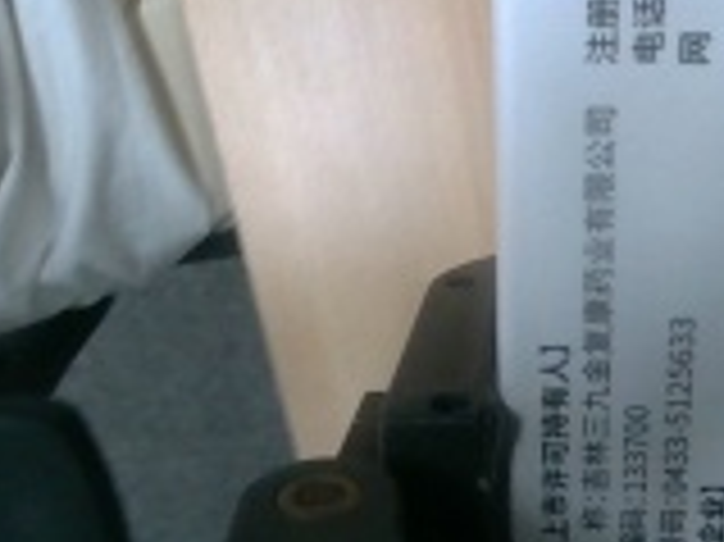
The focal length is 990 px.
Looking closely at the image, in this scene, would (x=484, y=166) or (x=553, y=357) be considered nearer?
(x=553, y=357)

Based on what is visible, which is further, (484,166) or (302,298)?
(302,298)

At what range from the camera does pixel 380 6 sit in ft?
1.024

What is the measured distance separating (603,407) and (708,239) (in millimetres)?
15

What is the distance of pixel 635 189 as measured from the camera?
0.069 meters

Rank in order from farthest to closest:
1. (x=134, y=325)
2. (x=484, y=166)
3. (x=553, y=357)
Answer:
(x=134, y=325)
(x=484, y=166)
(x=553, y=357)

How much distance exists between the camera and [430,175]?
326 mm

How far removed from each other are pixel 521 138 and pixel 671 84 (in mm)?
11

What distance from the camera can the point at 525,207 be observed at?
2.81 inches

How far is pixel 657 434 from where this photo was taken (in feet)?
0.242

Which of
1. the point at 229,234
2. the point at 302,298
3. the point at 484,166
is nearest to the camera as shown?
the point at 484,166

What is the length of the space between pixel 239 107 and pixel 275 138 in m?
0.015

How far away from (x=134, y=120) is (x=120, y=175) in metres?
0.025

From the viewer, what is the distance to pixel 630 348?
0.072 m

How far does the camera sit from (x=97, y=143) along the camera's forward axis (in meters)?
0.373

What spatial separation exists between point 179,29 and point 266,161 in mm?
63

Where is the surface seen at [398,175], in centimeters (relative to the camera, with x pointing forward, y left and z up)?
(32.8, -1.3, 3.1)

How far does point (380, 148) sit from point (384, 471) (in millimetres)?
255

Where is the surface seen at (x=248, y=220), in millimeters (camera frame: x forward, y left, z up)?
(343, 35, 16)

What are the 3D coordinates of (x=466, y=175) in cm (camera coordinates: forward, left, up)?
(32.3, -3.5, 3.1)

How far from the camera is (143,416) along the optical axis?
1140 millimetres

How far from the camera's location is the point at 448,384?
3.21 inches
